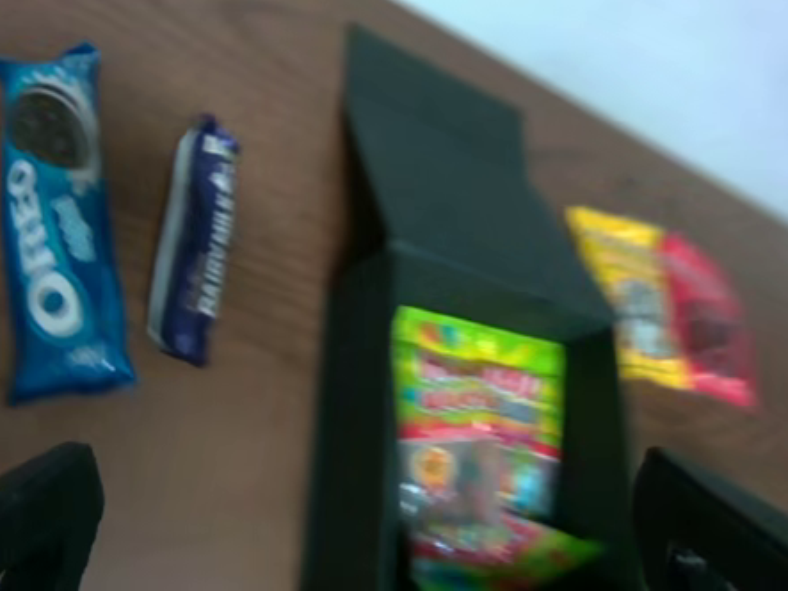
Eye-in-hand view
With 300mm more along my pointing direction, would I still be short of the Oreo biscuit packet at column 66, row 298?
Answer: no
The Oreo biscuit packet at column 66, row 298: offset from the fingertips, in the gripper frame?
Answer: left 13.4cm / down 5.4cm / forward 15.9cm
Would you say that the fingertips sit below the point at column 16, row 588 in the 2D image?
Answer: no
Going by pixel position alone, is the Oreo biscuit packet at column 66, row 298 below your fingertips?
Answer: no
